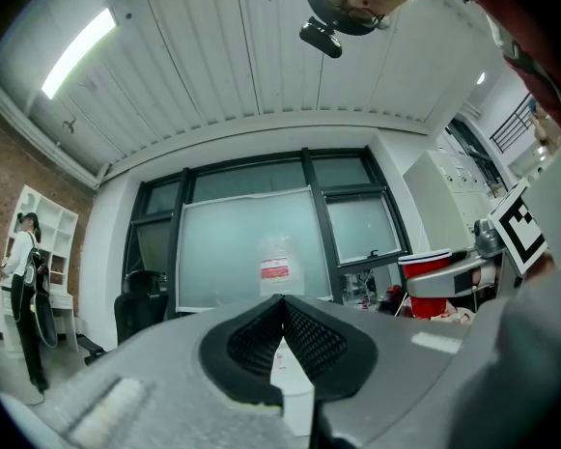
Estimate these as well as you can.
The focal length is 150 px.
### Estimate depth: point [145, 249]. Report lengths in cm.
152.4

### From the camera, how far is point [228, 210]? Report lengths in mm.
1603

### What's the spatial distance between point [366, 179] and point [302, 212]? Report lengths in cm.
107.8

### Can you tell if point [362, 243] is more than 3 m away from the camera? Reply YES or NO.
NO.

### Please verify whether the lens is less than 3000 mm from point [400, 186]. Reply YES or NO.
YES.

